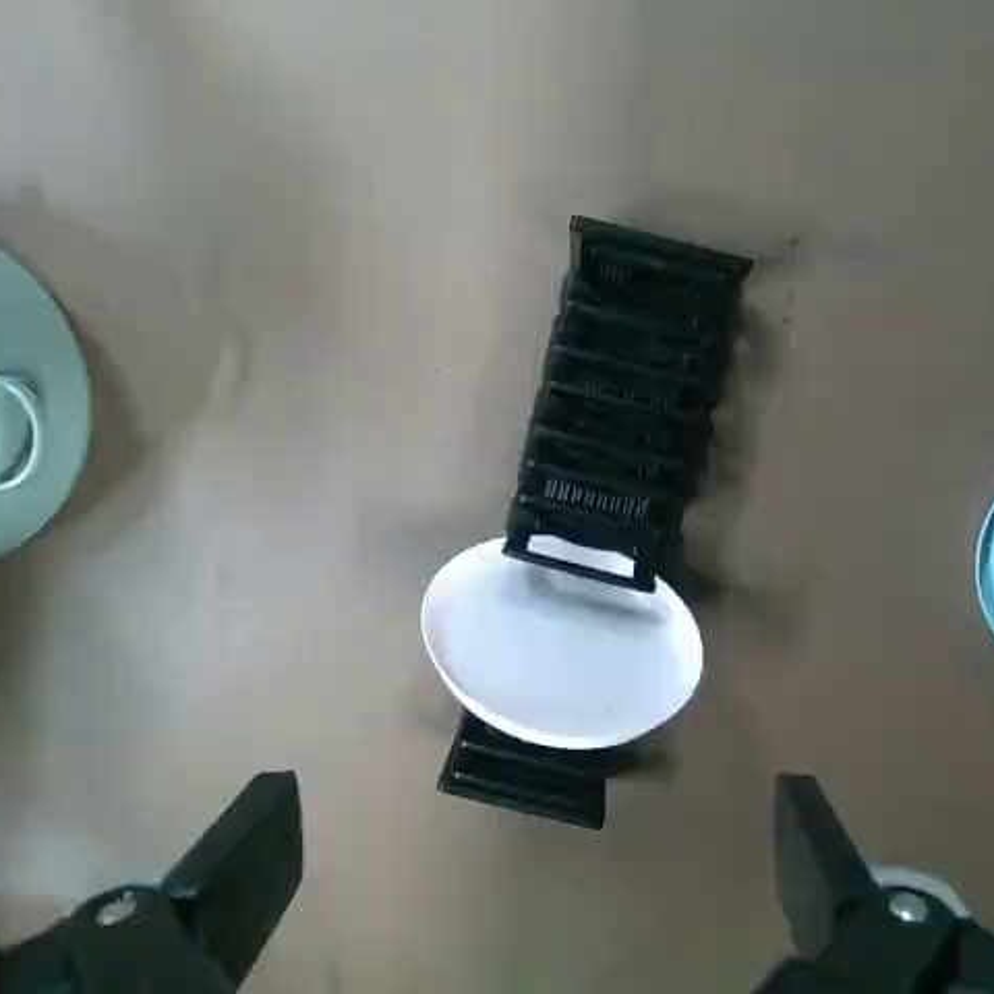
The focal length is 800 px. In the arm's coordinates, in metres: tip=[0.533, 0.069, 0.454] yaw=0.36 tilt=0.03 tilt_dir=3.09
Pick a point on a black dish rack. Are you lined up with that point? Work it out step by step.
Black dish rack: at (636, 361)
Where the gripper would land: (594, 517)
Gap right in the picture ~ 0.030 m
Gap up in the picture ~ 0.108 m
Picture right, in the arm's axes = (cos(yaw), sin(yaw)) = (cos(0.36), sin(0.36)) = (0.936, 0.352)
Picture up, in the arm's axes = (-sin(yaw), cos(yaw)) = (-0.352, 0.936)
Move = gap right * picture right + gap up * picture up = 0.030 * (0.936, 0.352) + 0.108 * (-0.352, 0.936) = (-0.010, 0.112) m
Target = tip + move = (0.533, 0.069) + (-0.010, 0.112) = (0.523, 0.181) m
Length of the move = sqrt((-0.010)**2 + 0.112**2) = 0.112 m
Lined up (within 0.02 m)? 0.112 >= 0.02, so no
